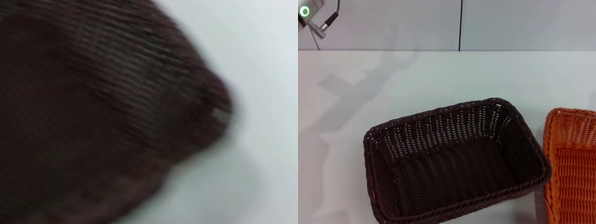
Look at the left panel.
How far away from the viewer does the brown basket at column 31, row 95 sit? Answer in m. That's 0.435 metres.
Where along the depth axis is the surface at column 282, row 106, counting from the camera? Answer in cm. It's about 43.5 centimetres away.
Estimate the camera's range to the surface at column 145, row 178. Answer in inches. Estimated at 11.7 inches.
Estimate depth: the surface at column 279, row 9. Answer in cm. The surface at column 279, row 9 sits about 50.3 centimetres away.
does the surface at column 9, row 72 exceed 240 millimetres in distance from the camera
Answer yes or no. yes
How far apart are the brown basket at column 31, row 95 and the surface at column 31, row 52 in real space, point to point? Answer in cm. I get 4.7 centimetres.
